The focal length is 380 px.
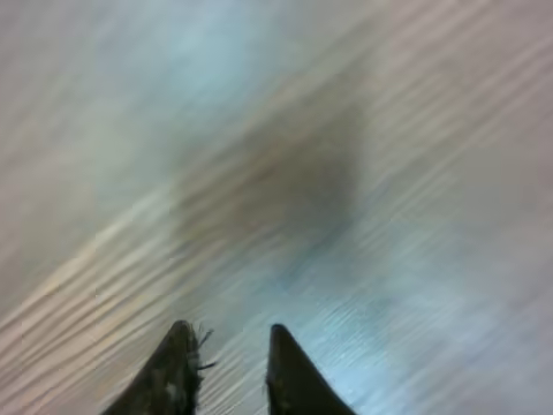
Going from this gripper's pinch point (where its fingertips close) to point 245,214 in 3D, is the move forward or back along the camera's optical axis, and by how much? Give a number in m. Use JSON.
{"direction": "forward", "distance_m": 0.089}

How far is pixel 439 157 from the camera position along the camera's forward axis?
18.6cm

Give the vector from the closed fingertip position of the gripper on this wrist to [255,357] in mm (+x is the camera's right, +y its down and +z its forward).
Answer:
(-2, 47, 108)

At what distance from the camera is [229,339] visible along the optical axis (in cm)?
19.8

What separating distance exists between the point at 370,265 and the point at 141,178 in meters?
0.123

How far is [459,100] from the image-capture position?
0.181 meters

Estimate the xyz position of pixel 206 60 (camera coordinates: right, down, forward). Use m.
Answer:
(-0.032, -0.066, 0.166)

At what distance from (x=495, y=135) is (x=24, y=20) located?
0.223m

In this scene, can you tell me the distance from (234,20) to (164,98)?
0.153 feet

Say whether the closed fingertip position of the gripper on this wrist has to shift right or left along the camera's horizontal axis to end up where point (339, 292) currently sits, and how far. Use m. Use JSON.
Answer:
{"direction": "right", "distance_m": 0.042}

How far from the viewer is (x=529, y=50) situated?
179 mm

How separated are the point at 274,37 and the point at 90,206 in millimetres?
118

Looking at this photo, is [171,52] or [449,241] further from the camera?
[449,241]

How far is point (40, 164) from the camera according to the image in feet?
0.551

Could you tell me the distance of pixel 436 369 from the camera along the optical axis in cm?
21.4

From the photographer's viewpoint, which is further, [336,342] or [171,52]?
[336,342]

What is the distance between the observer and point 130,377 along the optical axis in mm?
198

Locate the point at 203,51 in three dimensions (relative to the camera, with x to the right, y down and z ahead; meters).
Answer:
(-0.033, -0.070, 0.165)

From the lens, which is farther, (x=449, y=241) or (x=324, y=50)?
(x=449, y=241)

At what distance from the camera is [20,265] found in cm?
17.8

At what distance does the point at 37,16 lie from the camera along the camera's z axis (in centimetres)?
15.4

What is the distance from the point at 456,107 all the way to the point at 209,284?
5.76 inches

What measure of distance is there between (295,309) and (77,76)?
0.155 metres

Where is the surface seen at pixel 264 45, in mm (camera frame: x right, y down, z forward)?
(-6, -72, 167)

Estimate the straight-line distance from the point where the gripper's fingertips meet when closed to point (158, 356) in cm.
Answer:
2.7
